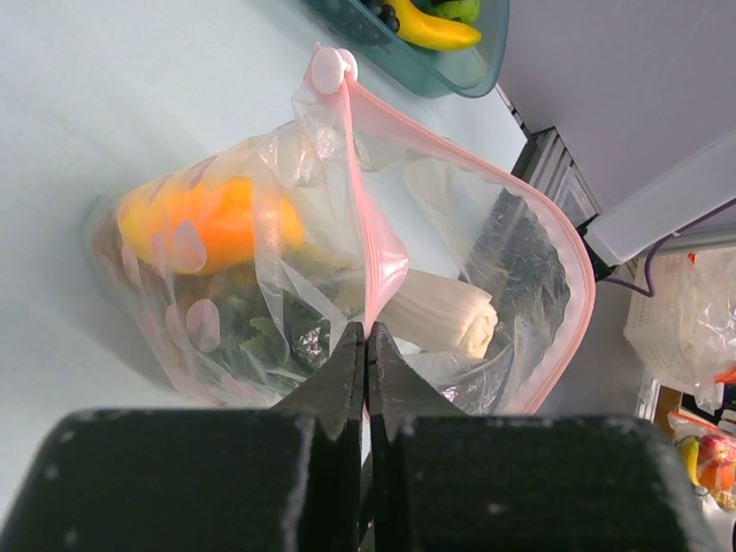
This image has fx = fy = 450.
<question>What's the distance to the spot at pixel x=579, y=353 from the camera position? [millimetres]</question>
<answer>760 mm</answer>
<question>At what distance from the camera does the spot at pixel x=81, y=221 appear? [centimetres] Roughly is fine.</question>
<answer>33 cm</answer>
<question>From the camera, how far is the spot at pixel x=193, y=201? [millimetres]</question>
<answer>251 mm</answer>
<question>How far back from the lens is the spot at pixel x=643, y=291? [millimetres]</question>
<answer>821 mm</answer>
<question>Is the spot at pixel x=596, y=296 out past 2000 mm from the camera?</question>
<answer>no</answer>
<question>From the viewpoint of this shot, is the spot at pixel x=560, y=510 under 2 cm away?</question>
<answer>no</answer>
